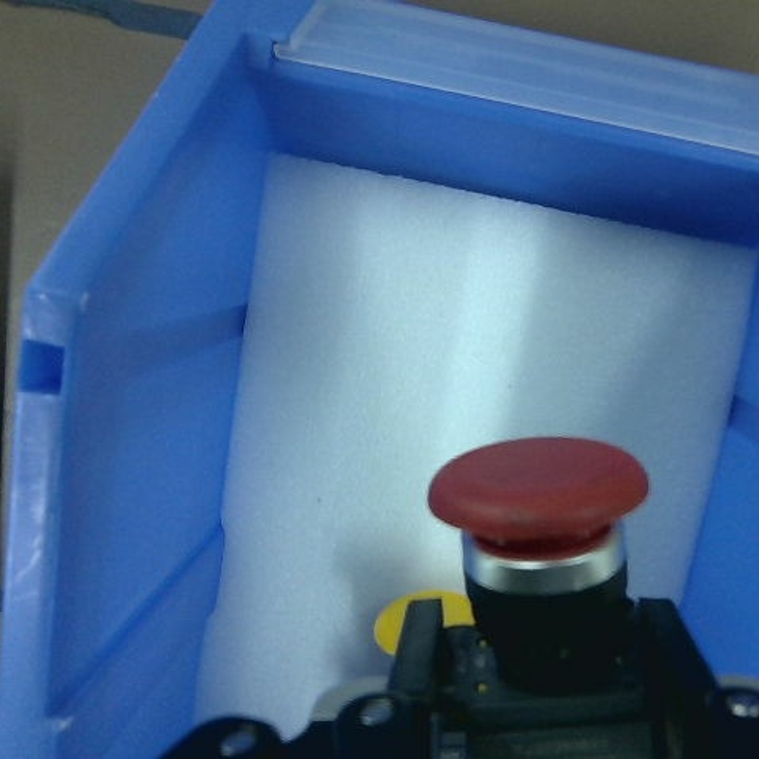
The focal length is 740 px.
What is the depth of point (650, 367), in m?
0.262
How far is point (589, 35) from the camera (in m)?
0.269
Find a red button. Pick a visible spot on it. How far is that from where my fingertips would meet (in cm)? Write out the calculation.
Where the fingertips would meet: pixel (539, 644), depth ~ 16.0 cm
Red button: pixel (533, 497), depth ~ 13.0 cm
Forward = object depth - fingertip depth = 13.0 - 16.0 = -3.0 cm
Right of the fingertips ~ -0.3 cm
Down from the fingertips ~ -3.7 cm
Straight-line distance = sqrt(forward**2 + right**2 + down**2) = sqrt((-3.0)**2 + (-0.3)**2 + (-3.7)**2) = 4.8 cm
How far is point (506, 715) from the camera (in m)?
0.111
